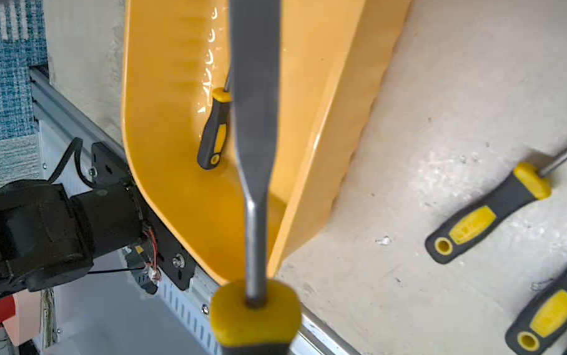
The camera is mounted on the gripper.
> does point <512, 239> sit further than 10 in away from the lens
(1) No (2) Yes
(1)
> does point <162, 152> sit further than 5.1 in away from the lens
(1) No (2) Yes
(2)
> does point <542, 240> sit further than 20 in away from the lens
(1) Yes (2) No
(2)
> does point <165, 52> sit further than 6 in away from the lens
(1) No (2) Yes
(2)
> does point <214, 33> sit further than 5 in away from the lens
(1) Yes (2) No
(1)
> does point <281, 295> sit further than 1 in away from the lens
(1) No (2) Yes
(2)
